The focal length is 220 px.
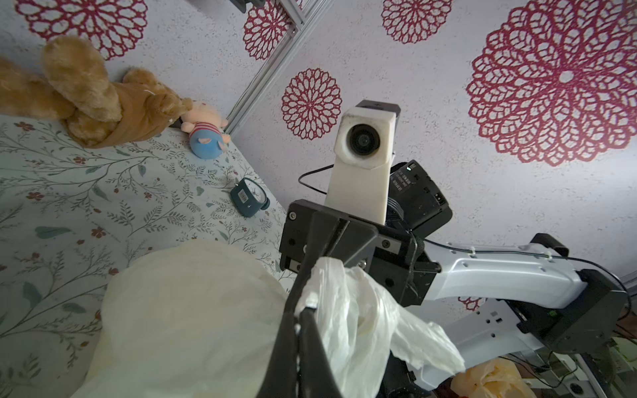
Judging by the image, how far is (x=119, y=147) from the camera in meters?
0.426

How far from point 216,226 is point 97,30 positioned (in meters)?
0.372

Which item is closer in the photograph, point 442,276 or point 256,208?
point 442,276

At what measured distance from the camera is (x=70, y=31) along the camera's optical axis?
347 mm

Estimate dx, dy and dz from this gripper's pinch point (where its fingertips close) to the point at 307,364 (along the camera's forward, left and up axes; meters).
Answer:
(-0.032, -0.001, 0.006)

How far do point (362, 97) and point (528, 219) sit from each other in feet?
1.812

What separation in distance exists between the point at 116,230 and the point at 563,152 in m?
0.962

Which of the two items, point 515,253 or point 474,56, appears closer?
point 515,253

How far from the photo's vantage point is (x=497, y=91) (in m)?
0.575

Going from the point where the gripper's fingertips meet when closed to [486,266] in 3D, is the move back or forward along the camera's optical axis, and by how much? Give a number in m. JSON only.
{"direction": "forward", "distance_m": 0.175}

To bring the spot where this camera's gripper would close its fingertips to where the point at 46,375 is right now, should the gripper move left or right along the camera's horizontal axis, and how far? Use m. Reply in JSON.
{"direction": "left", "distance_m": 0.244}

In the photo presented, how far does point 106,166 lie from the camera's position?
15.05 inches

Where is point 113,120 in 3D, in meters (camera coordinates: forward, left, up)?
(0.350, 0.298, 0.112)

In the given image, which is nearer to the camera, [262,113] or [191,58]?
[191,58]

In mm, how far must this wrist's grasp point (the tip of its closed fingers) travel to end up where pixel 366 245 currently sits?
67

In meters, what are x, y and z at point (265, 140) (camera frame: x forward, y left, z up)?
(0.820, 0.137, 0.194)

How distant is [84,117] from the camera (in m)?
0.345

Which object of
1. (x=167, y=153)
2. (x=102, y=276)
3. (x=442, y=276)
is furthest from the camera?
(x=167, y=153)

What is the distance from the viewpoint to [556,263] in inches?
11.30

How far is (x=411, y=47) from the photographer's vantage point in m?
0.623

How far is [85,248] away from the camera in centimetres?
29.2

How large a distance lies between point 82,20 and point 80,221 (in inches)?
11.64

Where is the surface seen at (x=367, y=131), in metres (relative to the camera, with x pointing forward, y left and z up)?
(0.159, -0.046, 0.044)

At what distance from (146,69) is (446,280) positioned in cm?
63.3

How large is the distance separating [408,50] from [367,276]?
0.720 meters

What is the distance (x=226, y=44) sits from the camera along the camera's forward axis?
0.570 meters

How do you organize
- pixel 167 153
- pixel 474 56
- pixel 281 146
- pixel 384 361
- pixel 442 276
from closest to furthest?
pixel 384 361 → pixel 442 276 → pixel 167 153 → pixel 474 56 → pixel 281 146
